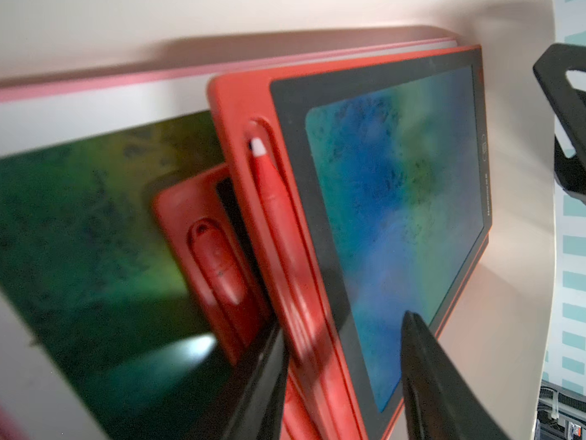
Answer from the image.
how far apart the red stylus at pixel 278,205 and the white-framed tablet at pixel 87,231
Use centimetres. 4.3 cm.
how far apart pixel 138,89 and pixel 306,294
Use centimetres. 6.7 cm.
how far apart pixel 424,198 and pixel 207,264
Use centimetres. 11.0 cm.
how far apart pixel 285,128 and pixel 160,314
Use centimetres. 5.8 cm.
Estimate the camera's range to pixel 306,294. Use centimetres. 8.8 cm.
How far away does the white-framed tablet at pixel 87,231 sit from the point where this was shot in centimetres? 7.3 cm.
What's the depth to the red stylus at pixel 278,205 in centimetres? 7.6 cm.
